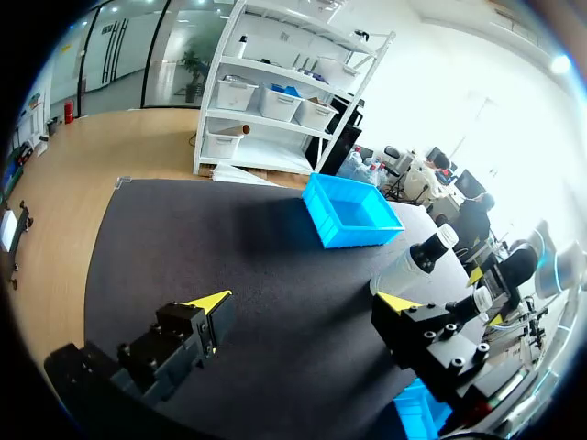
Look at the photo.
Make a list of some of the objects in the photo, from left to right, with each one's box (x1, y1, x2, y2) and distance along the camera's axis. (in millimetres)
- white metal shelf: [200, 137, 313, 175]; 1592 mm
- white plastic storage bin: [202, 129, 244, 159]; 1312 mm
- white metal shelf: [206, 103, 332, 140]; 1188 mm
- white plastic storage bin: [216, 76, 259, 111]; 1048 mm
- cardboard tube: [216, 125, 250, 136]; 1259 mm
- white metal shelf: [221, 56, 353, 101]; 938 mm
- white plastic storage bin: [259, 87, 304, 122]; 1188 mm
- white plastic storage bin: [295, 100, 338, 131]; 1334 mm
- blue plastic bin: [303, 173, 404, 248]; 512 mm
- white plastic storage bin: [314, 57, 360, 91]; 1148 mm
- clear plastic bottle: [337, 147, 362, 179]; 1904 mm
- clear plastic bottle: [370, 224, 459, 295]; 287 mm

